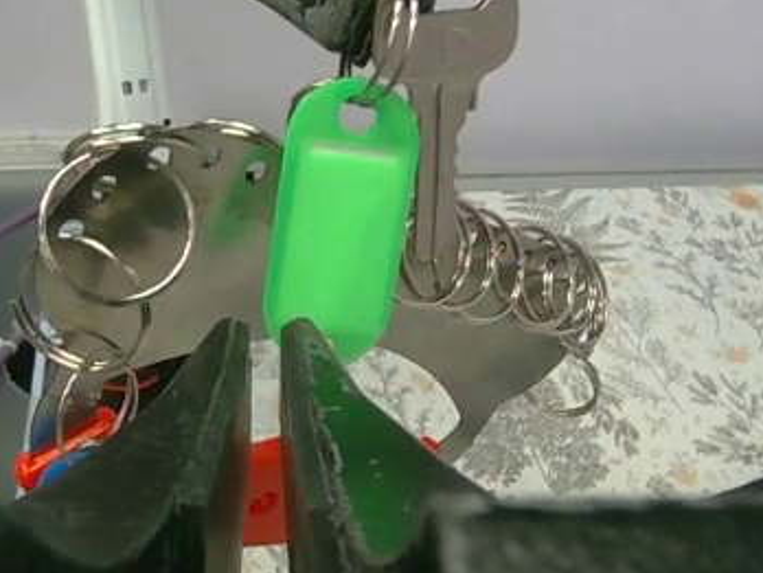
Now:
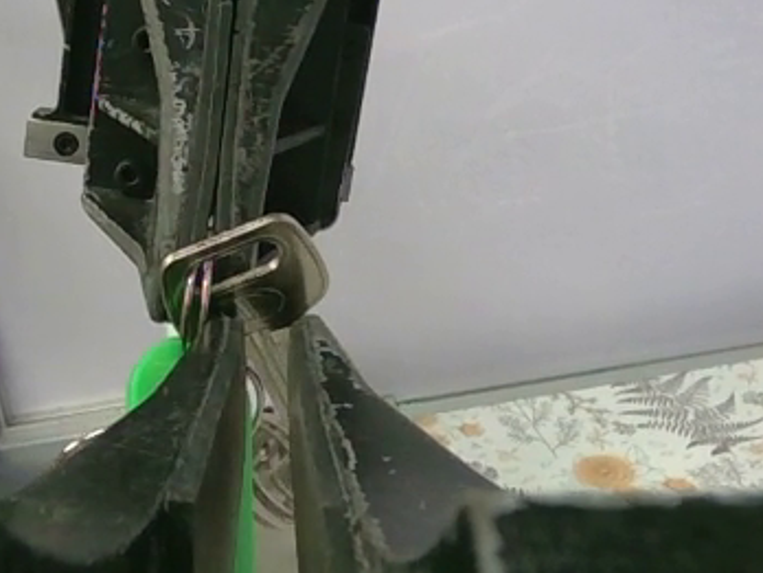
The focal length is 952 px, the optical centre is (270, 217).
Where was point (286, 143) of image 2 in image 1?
moved
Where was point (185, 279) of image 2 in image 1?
moved
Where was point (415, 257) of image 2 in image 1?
hidden
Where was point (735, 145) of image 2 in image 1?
out of view
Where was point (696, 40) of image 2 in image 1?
out of view
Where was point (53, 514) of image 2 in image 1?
on the gripper
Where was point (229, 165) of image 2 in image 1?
moved
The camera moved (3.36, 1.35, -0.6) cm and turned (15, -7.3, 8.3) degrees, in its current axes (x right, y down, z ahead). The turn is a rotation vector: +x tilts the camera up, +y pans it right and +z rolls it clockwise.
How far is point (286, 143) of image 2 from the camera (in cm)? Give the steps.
Match in image 1: it moved, so can't triangulate
Depth by eye ~ 21.3 cm
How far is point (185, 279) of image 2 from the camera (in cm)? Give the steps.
Match in image 1: it moved, so can't triangulate
Depth by eye ~ 14.6 cm
